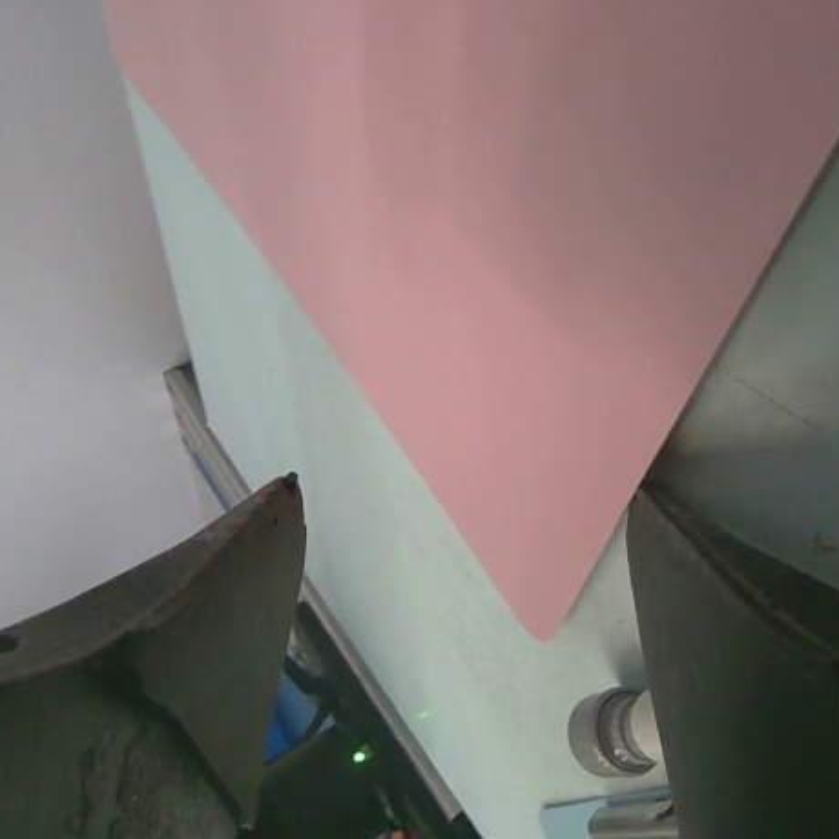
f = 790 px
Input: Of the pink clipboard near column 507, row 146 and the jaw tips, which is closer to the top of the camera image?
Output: The pink clipboard near column 507, row 146.
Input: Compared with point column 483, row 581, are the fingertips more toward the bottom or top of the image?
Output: Top.
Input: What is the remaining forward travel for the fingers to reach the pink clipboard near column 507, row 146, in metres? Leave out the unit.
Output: 0.043
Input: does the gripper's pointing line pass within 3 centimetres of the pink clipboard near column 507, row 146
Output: No.
